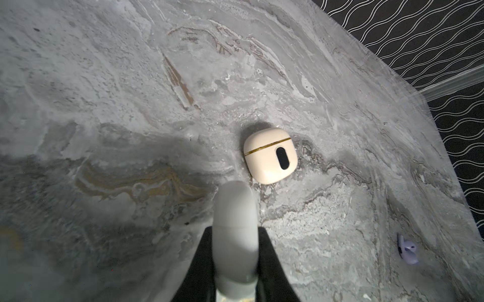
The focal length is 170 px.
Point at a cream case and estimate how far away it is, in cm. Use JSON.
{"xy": [269, 155], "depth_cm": 14.3}
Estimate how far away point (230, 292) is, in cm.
6.0
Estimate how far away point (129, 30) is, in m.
0.139
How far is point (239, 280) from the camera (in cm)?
6.3
